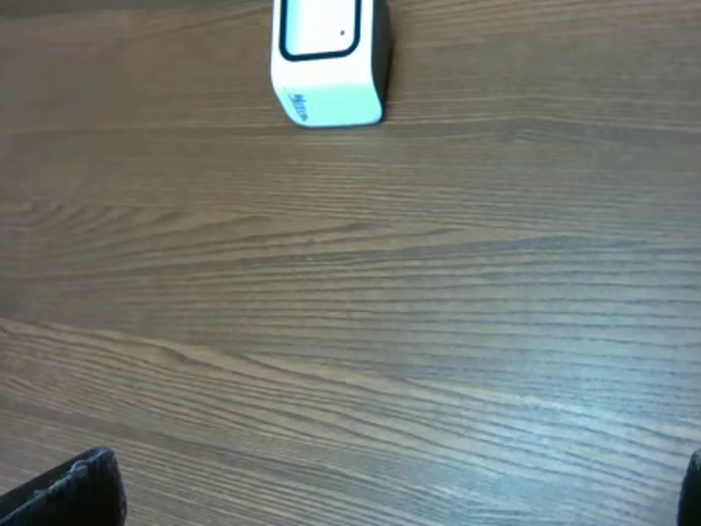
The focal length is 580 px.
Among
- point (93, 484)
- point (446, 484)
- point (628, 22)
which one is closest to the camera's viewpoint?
point (93, 484)

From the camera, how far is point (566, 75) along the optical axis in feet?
1.520

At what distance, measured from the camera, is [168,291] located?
518 mm

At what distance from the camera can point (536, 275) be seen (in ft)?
1.344

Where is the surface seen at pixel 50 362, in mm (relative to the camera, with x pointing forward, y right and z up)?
(533, -264, -89)

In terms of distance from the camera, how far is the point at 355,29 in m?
0.464

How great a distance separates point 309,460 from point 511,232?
0.223 meters

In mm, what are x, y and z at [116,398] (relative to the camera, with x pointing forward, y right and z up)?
(495, -193, -113)

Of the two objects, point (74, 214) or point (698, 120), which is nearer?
point (698, 120)

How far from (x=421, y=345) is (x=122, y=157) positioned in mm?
374

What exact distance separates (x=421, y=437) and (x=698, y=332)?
0.643 ft

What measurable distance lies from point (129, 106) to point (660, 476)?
0.593 meters

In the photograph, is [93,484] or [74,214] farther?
[74,214]

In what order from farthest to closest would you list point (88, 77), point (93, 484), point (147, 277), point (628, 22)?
point (88, 77), point (147, 277), point (628, 22), point (93, 484)

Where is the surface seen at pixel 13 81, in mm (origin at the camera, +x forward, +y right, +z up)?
(718, -397, 216)

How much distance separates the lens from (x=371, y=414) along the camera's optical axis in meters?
0.414

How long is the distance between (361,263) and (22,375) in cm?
32.7

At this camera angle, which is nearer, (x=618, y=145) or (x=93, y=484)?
(x=93, y=484)

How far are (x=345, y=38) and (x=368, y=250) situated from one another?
0.171 meters

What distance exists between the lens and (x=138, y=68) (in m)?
0.649

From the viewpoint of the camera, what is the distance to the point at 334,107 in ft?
1.630

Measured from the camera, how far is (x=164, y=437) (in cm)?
46.5

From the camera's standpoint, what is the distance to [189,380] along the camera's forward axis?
47.7 cm
